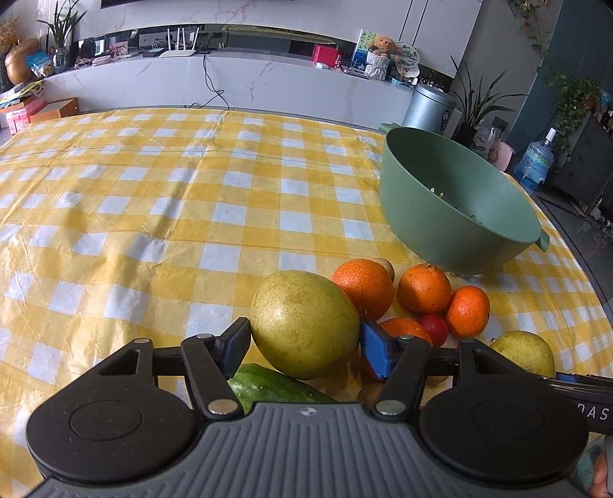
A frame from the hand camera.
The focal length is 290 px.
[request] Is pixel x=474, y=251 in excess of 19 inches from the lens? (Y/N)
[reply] N
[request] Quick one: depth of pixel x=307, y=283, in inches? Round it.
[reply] 6 inches
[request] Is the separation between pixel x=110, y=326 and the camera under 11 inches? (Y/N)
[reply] Y
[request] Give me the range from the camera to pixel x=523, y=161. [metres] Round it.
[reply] 1.84 metres
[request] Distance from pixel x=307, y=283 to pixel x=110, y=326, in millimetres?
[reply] 140 millimetres
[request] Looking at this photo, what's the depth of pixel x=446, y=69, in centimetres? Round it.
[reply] 152 centimetres
